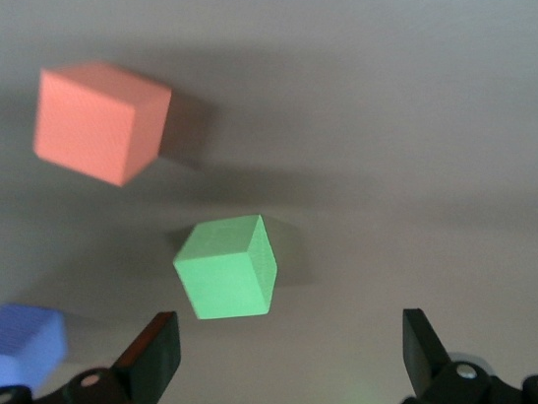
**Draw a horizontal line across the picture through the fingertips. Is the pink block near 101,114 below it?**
No.

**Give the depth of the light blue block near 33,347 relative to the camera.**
Close to 35.5 cm.

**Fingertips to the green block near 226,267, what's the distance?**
Distance is 13.7 cm.

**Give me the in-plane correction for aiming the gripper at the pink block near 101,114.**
Move the gripper 12.6 cm to the left and 8.9 cm up.

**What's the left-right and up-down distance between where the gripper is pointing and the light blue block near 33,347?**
It needs 25.4 cm to the left and 12.2 cm down.

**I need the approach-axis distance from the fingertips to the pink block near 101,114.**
I'd say 9.0 cm.

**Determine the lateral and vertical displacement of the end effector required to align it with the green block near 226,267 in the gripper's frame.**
The alignment correction needed for the green block near 226,267 in the gripper's frame is 5.6 cm to the left and 2.4 cm down.

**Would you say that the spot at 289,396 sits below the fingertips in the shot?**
Yes.

